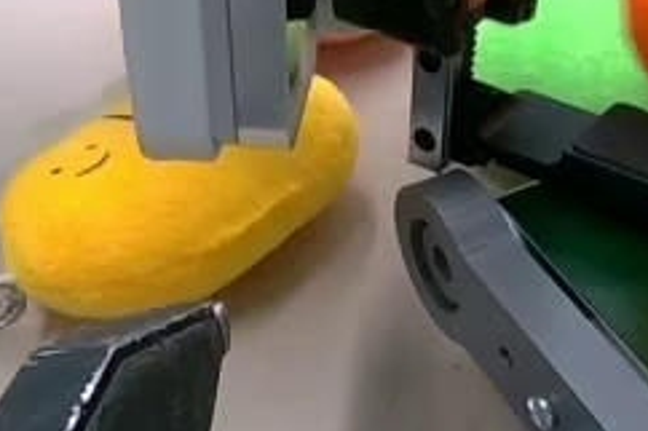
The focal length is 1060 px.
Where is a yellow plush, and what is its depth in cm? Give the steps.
Pixel: (108, 231)
Edge pixels: (2, 235), (355, 159)
Span in the image = sqrt((355 - 2)^2 + (235 - 159)^2) = 361 px
Physical span ≈ 9.9 cm
Distance = focal length * physical span / span in the image = 1060 * 9.9 / 361 = 29.1 cm
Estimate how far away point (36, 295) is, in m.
0.27
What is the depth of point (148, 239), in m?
0.27
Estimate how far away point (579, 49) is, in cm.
30.5
